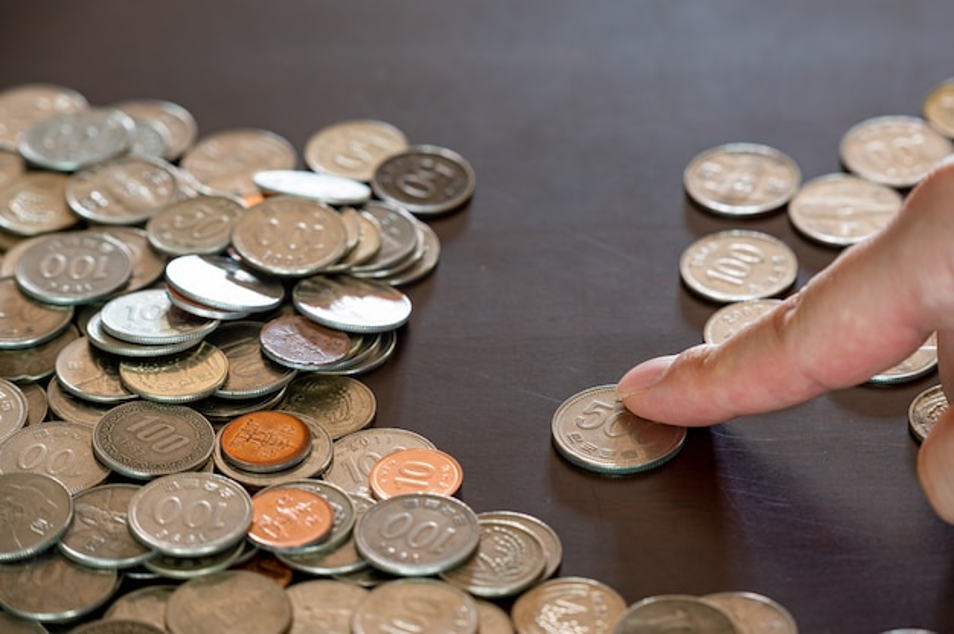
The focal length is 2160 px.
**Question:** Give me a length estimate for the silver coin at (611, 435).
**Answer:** Roughly 2.6 cm.

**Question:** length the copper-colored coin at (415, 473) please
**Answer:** Roughly 1.8 cm.

